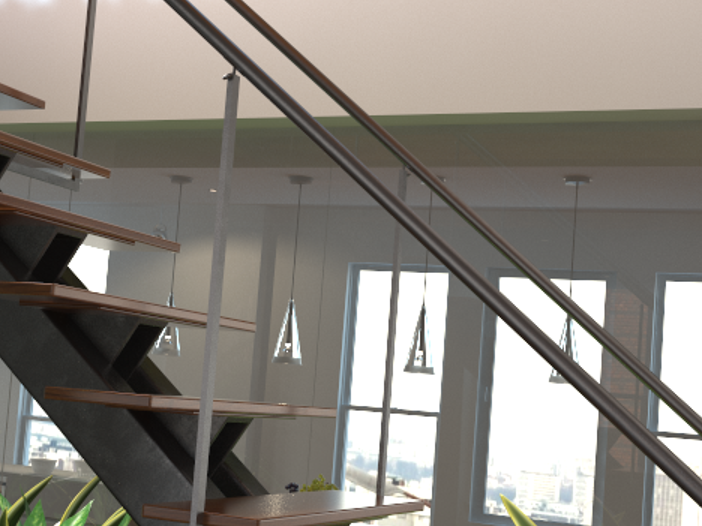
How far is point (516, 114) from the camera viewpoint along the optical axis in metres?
4.08

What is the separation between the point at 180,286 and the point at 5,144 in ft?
6.35

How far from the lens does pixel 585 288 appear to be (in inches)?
160

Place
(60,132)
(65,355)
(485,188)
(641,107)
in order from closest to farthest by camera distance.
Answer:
(65,355) → (641,107) → (485,188) → (60,132)

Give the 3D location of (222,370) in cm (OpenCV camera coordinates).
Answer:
(-43, 36, 446)

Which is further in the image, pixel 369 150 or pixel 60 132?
pixel 60 132

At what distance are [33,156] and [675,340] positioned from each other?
2044 millimetres

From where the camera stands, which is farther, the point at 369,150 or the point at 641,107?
the point at 369,150

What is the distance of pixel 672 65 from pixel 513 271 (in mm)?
760

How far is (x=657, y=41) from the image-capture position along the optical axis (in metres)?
3.92

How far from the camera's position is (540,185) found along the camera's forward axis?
4145 mm

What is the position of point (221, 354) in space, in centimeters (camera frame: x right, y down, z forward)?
(-44, 31, 446)

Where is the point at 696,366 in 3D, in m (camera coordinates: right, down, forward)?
(0.98, 0.30, 3.92)

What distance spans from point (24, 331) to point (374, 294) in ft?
6.54

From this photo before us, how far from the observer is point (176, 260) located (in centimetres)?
457

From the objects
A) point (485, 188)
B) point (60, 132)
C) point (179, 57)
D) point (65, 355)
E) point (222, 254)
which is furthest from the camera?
point (60, 132)

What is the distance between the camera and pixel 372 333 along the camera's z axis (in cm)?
428

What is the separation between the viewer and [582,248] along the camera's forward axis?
4075mm

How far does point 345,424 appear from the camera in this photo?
14.0ft

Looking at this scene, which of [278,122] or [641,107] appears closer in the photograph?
[641,107]

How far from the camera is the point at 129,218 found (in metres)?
4.66

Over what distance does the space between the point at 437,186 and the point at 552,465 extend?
157cm

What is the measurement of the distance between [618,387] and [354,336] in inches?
33.0
